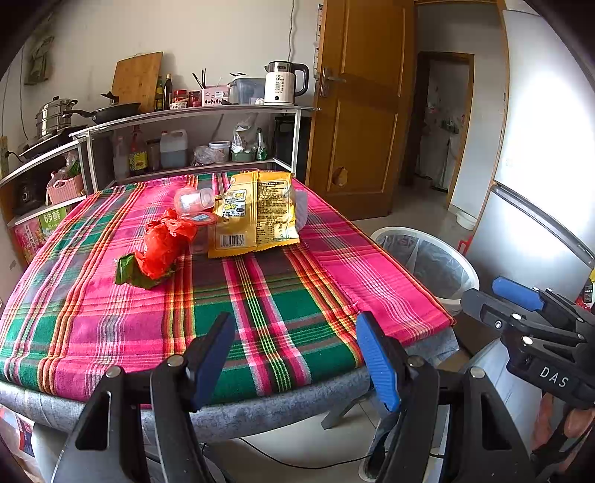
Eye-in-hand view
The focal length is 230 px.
What's the distance from my viewpoint to the point at (219, 116) in mm?
The picture puts the point at (219, 116) at a depth of 1170 millimeters.
Tell me how far into the scene the point at (203, 96) sits, measured from the camera. (Unit: mm)
From where the picture was taken, the point at (203, 96) is about 862 millimeters away.
In terms of distance to the camera, which is greater: the point at (429, 352) or the point at (256, 74)?
For the point at (429, 352) versus the point at (256, 74), the deeper object is the point at (256, 74).
How much farther from the viewer is the point at (189, 161) than the point at (259, 288) in mm?
From the camera, the point at (189, 161) is more distant than the point at (259, 288) by 922 millimeters.
